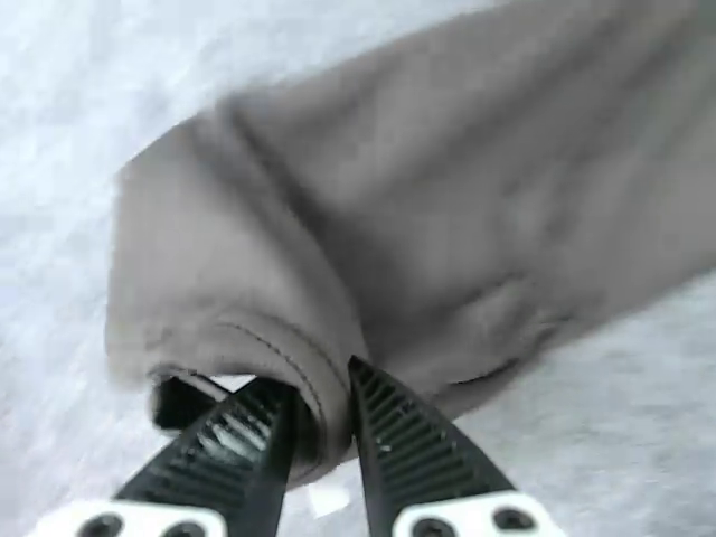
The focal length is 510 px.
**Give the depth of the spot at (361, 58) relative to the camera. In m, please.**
~0.19 m.

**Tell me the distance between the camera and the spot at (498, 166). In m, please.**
~0.19 m.

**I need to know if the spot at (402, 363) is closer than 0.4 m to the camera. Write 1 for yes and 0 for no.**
1

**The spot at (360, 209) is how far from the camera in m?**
~0.19 m.

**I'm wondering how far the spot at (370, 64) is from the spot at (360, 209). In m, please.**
~0.05 m.

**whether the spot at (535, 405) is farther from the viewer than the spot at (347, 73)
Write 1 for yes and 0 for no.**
1

